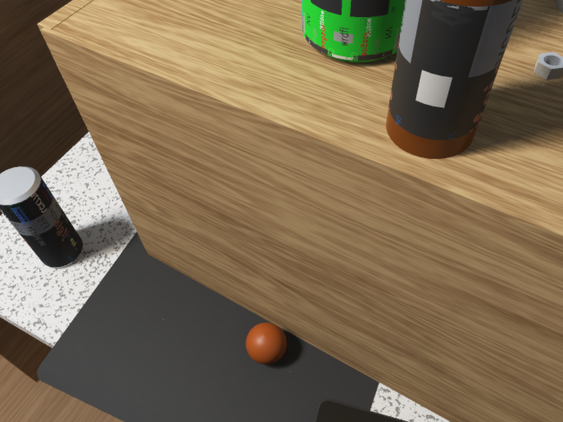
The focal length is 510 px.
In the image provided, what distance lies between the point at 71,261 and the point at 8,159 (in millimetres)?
414

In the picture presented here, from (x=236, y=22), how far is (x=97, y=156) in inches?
17.18

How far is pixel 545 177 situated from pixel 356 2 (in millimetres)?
147

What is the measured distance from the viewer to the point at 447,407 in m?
0.475

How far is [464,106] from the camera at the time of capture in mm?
257

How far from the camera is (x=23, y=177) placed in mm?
539

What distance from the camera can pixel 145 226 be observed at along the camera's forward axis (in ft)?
1.858

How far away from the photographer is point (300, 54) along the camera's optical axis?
35.0cm

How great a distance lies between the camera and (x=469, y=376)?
16.06 inches

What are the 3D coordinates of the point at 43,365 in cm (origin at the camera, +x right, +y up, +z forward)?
(-26.0, -16.8, 55.2)

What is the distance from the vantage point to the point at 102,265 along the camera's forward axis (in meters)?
0.627

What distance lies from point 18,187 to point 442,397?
1.547ft

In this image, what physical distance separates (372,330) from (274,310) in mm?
127

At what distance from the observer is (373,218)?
0.326 metres

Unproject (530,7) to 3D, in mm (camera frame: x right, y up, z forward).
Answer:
(182, 148, 371)

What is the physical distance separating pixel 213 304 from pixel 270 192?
0.840ft

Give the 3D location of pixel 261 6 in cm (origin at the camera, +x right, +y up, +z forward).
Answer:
(-1.5, 15.6, 38.9)

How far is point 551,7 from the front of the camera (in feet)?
1.214
